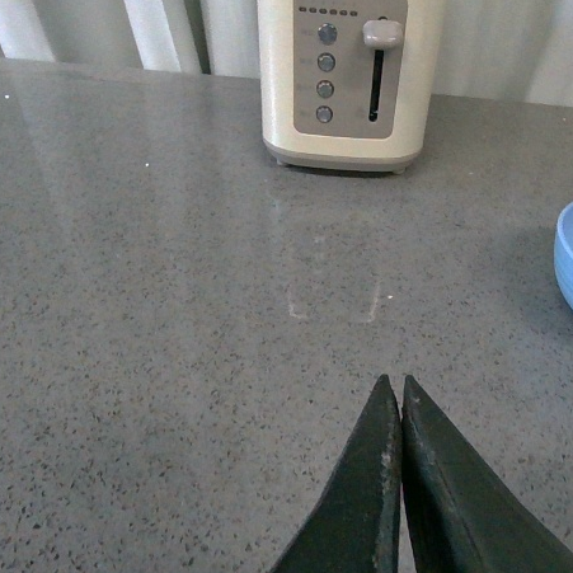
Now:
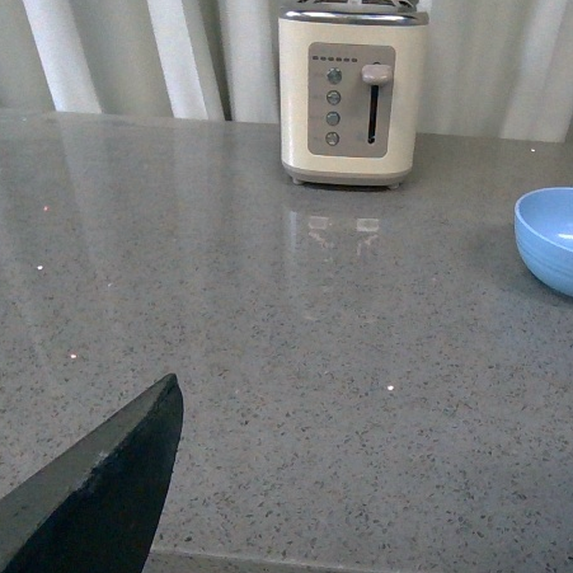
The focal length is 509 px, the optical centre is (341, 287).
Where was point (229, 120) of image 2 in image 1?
[206, 72]
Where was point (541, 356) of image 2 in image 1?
out of view
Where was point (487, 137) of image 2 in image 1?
[510, 101]
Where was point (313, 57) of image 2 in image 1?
[299, 8]
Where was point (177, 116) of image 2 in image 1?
[145, 66]
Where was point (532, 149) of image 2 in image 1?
[564, 118]
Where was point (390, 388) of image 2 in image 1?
hidden
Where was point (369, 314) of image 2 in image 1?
[364, 370]
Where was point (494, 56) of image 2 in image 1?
[526, 2]
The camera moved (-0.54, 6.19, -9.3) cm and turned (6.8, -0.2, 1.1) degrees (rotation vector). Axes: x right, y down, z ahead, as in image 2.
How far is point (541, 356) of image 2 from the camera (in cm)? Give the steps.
Same point in image 1: out of view, so can't triangulate
Estimated depth ≈ 34.3 cm
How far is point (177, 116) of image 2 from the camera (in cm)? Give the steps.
Same point in image 1: (145, 66)
Lens distortion: small
Corrected for the turn = (145, 66) rotated by (-6.8, 0.2, -1.1) degrees = (152, 138)
Shift in x = 152 - 177 = -25 px
Pixels from centre = 152 - 341 = -189 px
Depth = (focal length × move right - pixels from centre × move ahead) / shift = (509 × (-0.54) - (-189) × (-9.3)) / (-25) = (-274.86 - 1757.7) / (-25) = -2032.56 / (-25) = 81.3 cm
